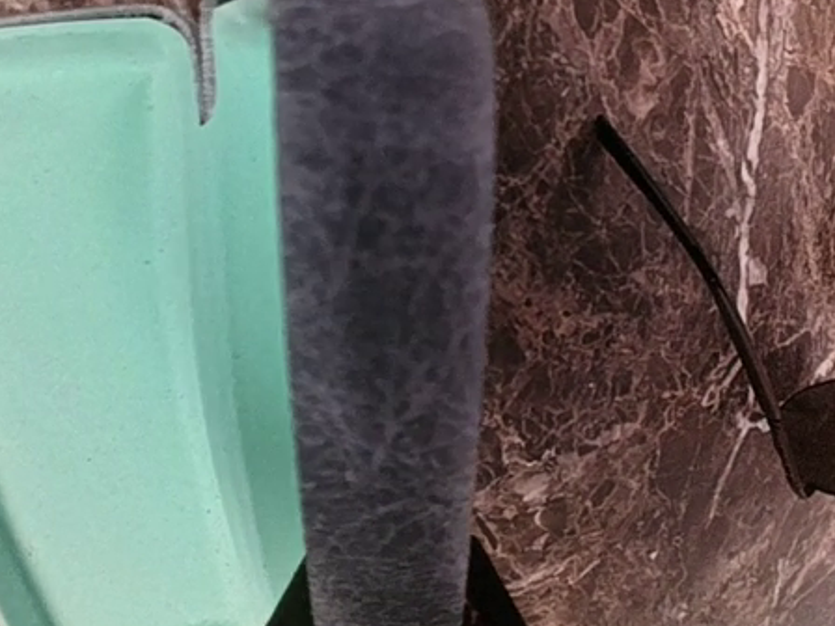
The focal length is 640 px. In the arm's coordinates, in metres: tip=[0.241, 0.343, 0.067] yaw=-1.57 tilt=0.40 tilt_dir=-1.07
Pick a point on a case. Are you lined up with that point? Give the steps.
Case: pixel (58, 349)
Where the gripper would land: (315, 411)
Gap right in the image ≈ -0.054 m
Gap up in the image ≈ 0.022 m
Image right, in the arm's axes = (cos(yaw), sin(yaw)) = (cos(-1.57), sin(-1.57)) = (0.001, -1.000)
Image up, in the arm's axes = (-sin(yaw), cos(yaw)) = (1.000, 0.001)
Move = gap right × image right + gap up × image up = -0.054 × (0.001, -1.000) + 0.022 × (1.000, 0.001) = (0.022, 0.054) m
Target = tip + move = (0.241, 0.343) + (0.022, 0.054) = (0.263, 0.397) m
Distance to move = √(0.022² + 0.054²) = 0.058 m
Lined up (within 0.02 m)? 0.058 ≥ 0.02, so no
